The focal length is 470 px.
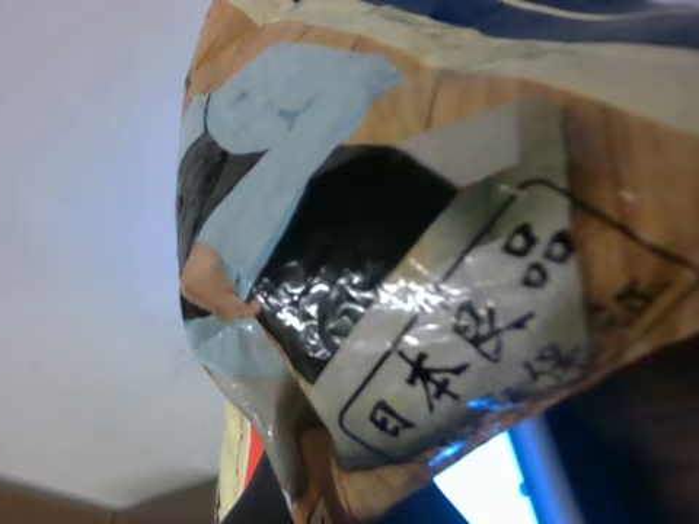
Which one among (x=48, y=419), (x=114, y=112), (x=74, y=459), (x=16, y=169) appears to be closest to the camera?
(x=114, y=112)

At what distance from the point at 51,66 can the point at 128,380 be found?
0.252 meters

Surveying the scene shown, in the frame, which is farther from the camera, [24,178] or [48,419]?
[48,419]

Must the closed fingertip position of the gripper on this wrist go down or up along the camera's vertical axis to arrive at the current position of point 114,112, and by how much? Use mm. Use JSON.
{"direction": "up", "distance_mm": 88}

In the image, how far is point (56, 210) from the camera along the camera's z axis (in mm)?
205

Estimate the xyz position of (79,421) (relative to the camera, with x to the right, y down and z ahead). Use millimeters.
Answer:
(-254, 150, 429)

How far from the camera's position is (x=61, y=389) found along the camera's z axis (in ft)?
1.221

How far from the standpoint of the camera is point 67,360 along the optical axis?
12.86 inches

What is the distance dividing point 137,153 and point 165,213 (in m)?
0.032

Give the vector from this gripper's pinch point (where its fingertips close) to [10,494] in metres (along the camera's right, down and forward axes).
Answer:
(-0.512, 0.321, 0.593)

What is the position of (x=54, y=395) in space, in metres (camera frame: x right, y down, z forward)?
(-0.249, 0.113, 0.383)

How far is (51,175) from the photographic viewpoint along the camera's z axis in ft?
0.620

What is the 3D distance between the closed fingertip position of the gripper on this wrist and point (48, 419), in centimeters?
46.2

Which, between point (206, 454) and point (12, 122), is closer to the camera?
point (12, 122)

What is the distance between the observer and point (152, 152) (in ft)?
0.575

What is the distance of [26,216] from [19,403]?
0.298m

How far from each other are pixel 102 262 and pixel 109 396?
0.189 meters

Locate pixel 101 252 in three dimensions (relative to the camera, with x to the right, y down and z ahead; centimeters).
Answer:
(-12.3, -0.5, 22.6)

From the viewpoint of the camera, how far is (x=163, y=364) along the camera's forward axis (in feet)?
1.029

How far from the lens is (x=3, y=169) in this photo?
0.191 metres

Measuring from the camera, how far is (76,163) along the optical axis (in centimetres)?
18.2

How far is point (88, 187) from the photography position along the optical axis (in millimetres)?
192

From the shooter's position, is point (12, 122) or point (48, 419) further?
point (48, 419)

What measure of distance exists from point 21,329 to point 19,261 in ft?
0.285

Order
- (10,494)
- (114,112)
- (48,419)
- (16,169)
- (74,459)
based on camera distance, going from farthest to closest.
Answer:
(10,494), (74,459), (48,419), (16,169), (114,112)

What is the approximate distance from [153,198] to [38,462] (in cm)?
56.6
